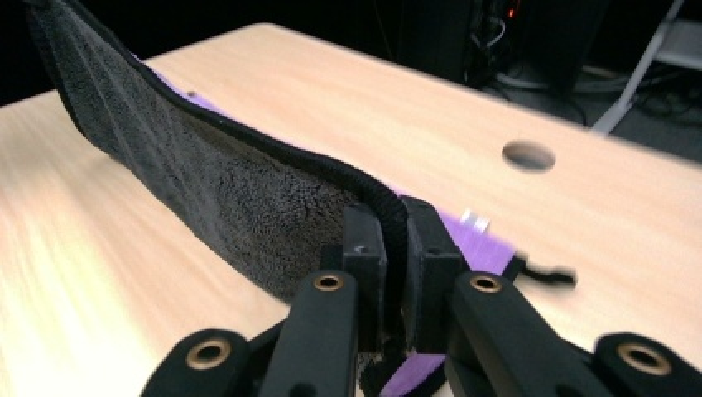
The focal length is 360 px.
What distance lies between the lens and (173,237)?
29.6 cm

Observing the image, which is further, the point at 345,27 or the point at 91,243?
the point at 345,27

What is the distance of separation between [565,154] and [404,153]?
160mm

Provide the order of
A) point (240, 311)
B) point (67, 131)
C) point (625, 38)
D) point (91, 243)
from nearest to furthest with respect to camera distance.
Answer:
1. point (240, 311)
2. point (91, 243)
3. point (67, 131)
4. point (625, 38)

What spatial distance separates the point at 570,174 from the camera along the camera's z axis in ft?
1.103

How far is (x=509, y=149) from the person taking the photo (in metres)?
0.368

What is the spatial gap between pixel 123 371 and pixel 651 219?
405mm

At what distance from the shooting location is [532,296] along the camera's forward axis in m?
0.247

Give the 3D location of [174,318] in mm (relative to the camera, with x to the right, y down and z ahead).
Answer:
(-120, 82, 244)

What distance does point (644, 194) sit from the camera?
31.5cm

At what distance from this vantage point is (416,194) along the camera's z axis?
1.064 ft

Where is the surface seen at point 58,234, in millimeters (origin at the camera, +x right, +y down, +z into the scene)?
(-249, 31, 305)

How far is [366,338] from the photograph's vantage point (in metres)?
0.076

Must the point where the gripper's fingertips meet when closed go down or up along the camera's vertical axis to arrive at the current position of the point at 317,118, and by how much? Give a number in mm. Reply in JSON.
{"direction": "up", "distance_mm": 101}

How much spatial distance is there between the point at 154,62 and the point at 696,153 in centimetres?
195.3

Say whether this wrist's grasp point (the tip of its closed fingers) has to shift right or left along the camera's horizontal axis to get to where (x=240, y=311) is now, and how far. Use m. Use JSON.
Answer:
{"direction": "left", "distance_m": 0.084}

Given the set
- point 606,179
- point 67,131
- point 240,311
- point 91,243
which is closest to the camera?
point 240,311

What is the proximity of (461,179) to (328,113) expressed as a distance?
0.181m

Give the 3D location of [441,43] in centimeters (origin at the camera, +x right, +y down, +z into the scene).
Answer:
(39.7, -67.6, 156.9)

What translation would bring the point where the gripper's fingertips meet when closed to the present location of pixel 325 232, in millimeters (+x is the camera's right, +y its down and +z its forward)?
(-18, 6, 18)

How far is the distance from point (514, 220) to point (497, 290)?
0.835ft

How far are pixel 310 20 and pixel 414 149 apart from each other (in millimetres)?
1186

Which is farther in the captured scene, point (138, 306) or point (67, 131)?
point (67, 131)

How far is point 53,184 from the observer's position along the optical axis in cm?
35.4

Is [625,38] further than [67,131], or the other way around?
[625,38]

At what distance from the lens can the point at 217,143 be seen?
16.5 cm

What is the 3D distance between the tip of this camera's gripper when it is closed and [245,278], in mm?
180
